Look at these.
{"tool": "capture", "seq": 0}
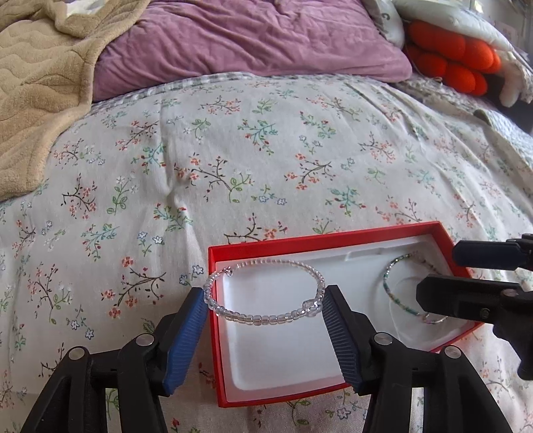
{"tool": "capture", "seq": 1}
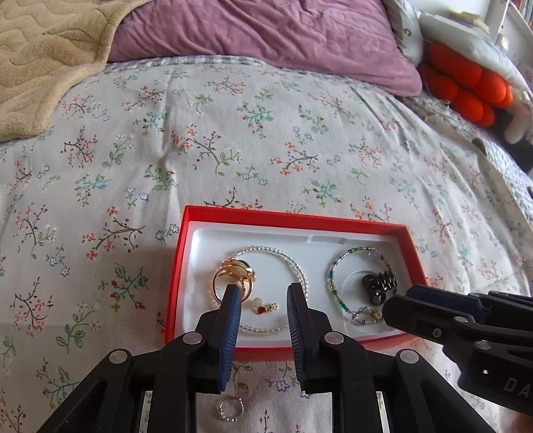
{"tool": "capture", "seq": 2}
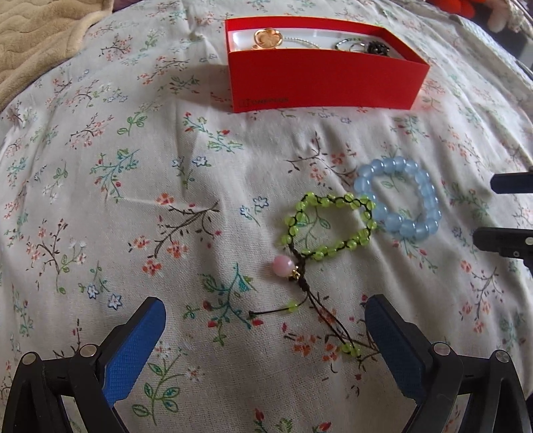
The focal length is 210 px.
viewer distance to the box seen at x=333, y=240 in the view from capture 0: 157 millimetres
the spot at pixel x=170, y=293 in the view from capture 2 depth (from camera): 121 millimetres
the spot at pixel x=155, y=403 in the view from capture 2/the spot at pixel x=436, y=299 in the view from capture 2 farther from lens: the spot at pixel x=436, y=299 in the view from capture 2
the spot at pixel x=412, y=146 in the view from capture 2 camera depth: 174 millimetres
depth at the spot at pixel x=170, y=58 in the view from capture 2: 224 millimetres
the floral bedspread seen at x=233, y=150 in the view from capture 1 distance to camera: 266 millimetres
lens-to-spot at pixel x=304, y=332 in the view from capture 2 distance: 114 millimetres
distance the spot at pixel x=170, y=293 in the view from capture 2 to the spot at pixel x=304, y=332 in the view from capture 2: 74 millimetres
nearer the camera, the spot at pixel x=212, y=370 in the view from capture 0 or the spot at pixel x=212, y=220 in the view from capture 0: the spot at pixel x=212, y=370 in the view from capture 0
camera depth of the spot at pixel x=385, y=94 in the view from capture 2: 183 millimetres
